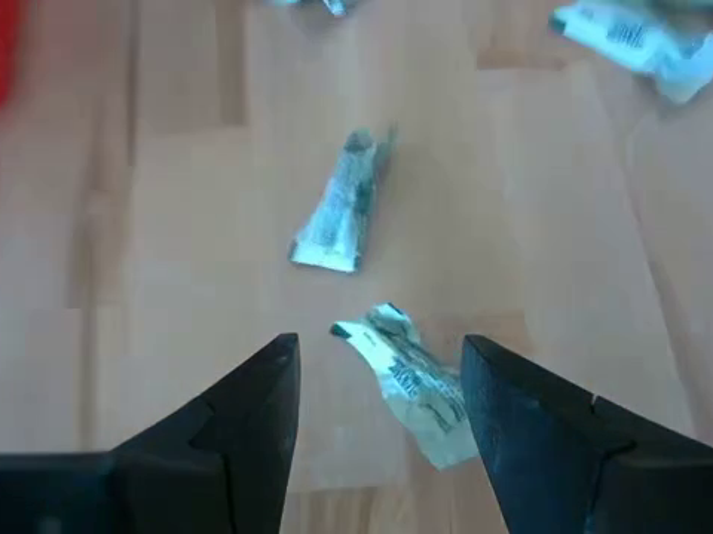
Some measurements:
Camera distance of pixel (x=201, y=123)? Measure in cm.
17.9 cm

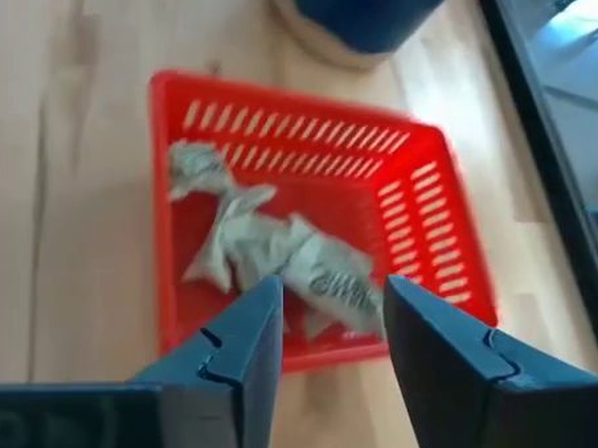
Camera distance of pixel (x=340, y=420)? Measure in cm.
20.4 cm

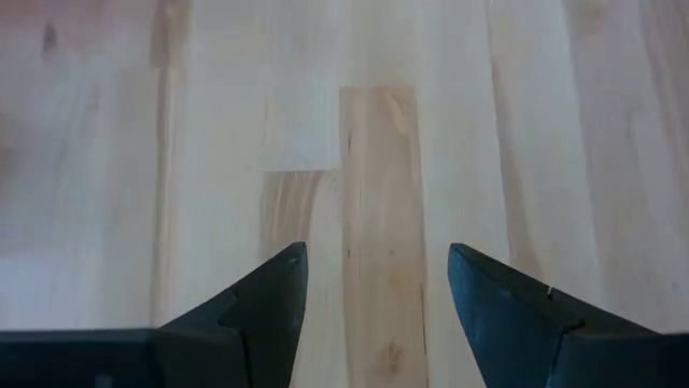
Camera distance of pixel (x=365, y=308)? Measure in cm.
17.6 cm

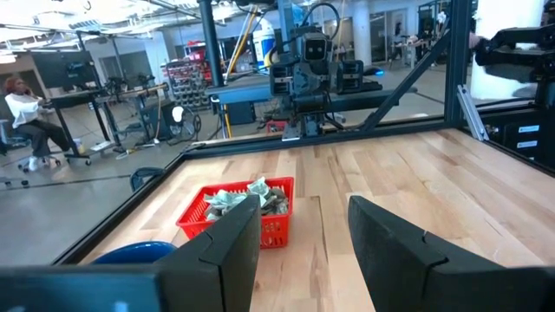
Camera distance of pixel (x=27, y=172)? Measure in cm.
301.0 cm

